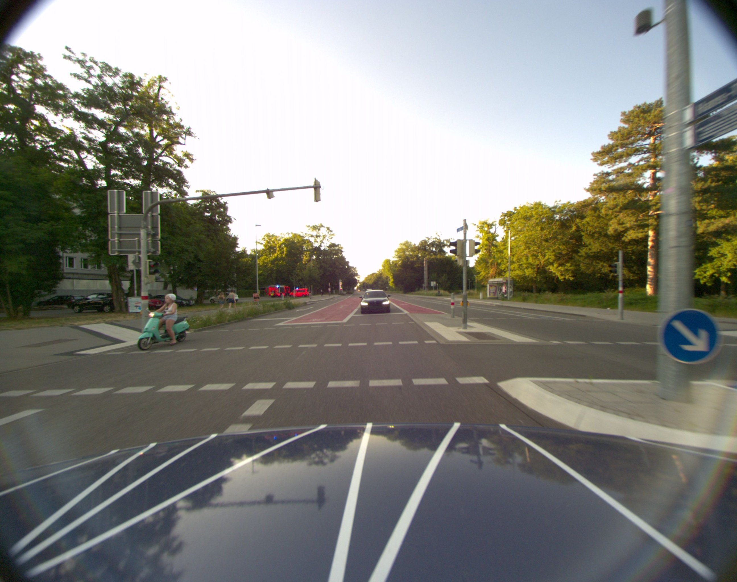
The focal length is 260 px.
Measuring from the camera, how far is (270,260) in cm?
7977

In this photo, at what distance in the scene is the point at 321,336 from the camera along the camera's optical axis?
9.31m

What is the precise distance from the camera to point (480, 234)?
77.5 meters

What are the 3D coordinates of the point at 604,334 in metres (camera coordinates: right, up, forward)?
(8.45, -1.46, 9.33)

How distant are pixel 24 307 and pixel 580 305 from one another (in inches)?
1528

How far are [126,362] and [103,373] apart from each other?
1103mm

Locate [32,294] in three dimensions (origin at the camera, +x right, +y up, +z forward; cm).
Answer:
(-2120, -3, 1626)

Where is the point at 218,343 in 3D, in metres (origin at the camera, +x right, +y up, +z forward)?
(-5.29, -1.75, 9.03)

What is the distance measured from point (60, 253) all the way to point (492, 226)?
74.6m

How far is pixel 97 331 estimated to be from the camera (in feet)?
37.1

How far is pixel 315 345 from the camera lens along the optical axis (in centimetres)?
792

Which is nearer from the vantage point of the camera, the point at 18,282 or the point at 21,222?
the point at 21,222

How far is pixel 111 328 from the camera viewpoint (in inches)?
480

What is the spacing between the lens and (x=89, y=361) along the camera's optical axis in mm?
7214

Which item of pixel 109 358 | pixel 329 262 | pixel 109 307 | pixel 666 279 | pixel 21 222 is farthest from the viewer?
pixel 329 262

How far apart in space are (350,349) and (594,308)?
70.3 feet

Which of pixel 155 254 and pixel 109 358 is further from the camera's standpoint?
pixel 155 254

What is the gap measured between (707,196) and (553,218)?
52.5 ft

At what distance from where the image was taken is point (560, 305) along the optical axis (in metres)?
22.8

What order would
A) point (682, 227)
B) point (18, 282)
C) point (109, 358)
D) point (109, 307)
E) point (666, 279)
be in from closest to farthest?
point (109, 358) < point (18, 282) < point (109, 307) < point (682, 227) < point (666, 279)

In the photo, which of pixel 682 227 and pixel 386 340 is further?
pixel 682 227

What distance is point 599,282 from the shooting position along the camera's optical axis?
4445cm

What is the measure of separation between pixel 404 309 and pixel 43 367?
16660 mm
